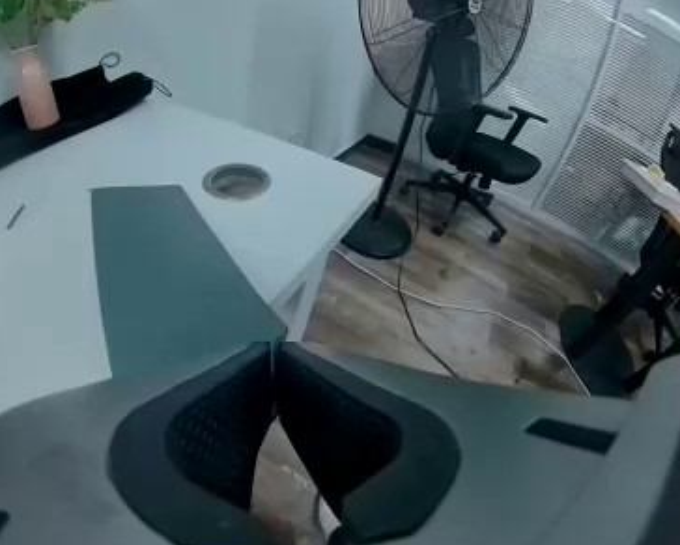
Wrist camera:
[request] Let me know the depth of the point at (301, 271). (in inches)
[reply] ~7.7 in
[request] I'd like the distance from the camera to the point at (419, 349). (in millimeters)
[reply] ~1060 mm
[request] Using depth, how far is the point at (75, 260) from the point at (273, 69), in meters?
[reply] ~0.948 m
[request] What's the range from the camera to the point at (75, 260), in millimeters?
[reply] ~145 mm
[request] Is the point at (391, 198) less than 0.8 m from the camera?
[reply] No
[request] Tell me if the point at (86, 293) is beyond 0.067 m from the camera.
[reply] Yes
